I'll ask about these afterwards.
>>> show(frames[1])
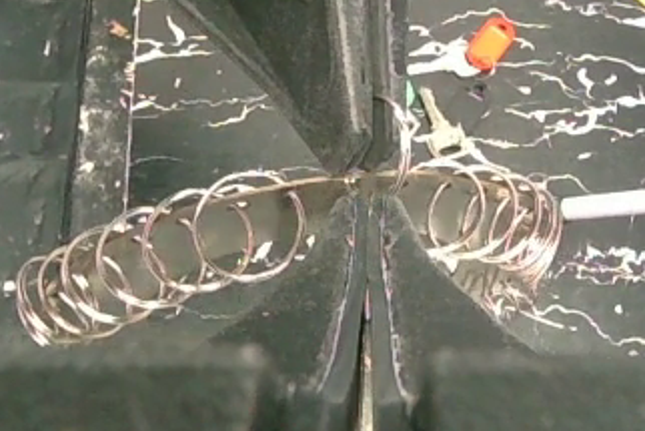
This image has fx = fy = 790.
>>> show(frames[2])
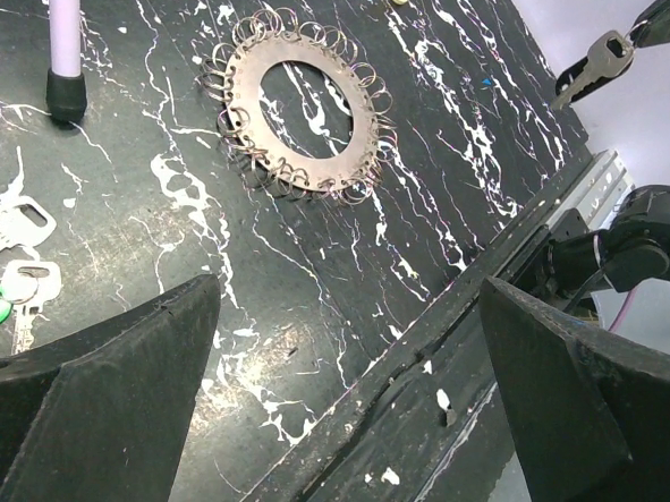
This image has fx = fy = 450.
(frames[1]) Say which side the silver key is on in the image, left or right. right
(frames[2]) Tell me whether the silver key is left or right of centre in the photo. left
